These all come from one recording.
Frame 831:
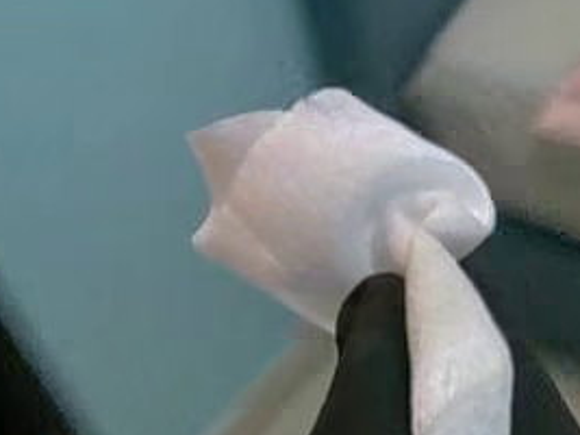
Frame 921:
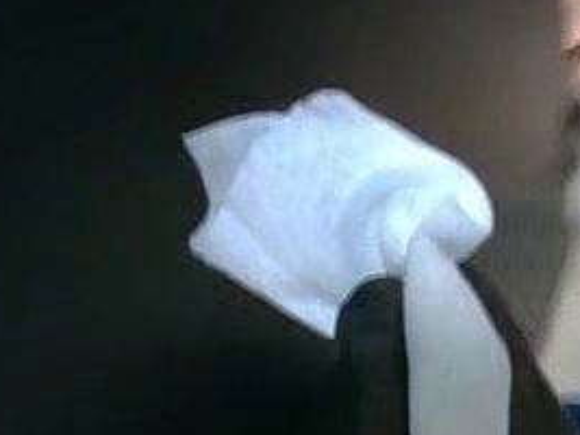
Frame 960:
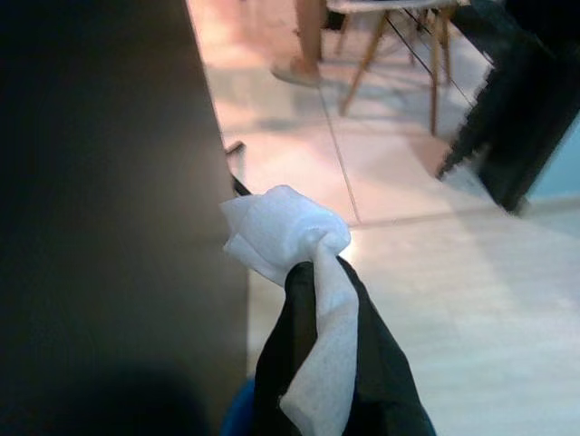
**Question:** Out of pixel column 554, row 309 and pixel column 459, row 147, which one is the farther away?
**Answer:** pixel column 459, row 147

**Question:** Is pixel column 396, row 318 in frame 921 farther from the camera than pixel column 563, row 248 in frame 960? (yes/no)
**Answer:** no

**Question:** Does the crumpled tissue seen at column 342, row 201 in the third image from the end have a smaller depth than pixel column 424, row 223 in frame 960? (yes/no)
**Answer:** yes

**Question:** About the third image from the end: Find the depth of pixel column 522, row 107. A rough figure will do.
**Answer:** 791 mm

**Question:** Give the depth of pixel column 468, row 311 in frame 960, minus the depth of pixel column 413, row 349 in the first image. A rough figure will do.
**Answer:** 752 mm

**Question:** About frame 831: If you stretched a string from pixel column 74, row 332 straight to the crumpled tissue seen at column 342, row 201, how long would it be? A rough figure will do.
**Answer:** 779 mm

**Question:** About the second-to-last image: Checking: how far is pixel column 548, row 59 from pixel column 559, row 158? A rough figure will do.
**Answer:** 124 mm

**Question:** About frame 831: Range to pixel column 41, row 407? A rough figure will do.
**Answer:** 852 mm

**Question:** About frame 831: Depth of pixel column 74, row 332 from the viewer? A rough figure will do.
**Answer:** 850 mm

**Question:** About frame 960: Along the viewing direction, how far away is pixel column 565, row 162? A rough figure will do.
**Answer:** 858 mm

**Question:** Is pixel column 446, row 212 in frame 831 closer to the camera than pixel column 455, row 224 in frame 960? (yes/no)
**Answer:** yes

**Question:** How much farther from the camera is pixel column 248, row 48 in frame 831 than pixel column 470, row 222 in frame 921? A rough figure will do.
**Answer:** 785 mm

